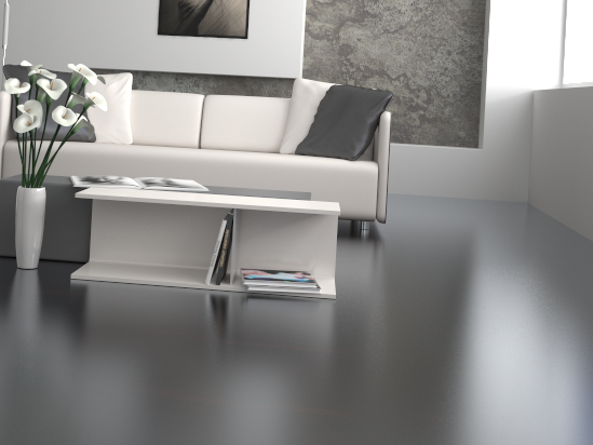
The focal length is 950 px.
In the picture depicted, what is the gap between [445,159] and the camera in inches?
299

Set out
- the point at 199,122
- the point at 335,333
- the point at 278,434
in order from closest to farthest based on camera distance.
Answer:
the point at 278,434, the point at 335,333, the point at 199,122

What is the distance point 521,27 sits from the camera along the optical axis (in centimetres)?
742

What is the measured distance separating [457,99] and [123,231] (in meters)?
4.62

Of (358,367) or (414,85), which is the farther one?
(414,85)

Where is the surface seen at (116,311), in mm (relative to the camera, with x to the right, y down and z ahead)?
(-574, 282, 3049)

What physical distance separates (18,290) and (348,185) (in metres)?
2.40

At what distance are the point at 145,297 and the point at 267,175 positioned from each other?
208 cm

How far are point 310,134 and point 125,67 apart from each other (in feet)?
8.66

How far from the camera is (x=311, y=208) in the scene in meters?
3.45

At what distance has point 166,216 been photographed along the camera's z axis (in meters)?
3.75

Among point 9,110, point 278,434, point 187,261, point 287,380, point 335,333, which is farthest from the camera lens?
point 9,110

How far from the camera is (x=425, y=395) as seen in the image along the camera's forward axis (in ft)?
7.99

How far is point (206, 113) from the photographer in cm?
585

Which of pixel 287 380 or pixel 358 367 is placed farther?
pixel 358 367

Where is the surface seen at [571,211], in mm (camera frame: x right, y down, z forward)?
(1685, -84, 6075)

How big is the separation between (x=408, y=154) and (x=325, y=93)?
1.98m

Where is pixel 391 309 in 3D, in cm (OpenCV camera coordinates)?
(32, 29, 339)

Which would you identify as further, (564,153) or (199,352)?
(564,153)

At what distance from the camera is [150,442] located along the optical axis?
1.97m

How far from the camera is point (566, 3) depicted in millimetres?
7360

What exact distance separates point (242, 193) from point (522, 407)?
5.54 feet

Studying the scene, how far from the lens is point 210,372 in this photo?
97.8 inches
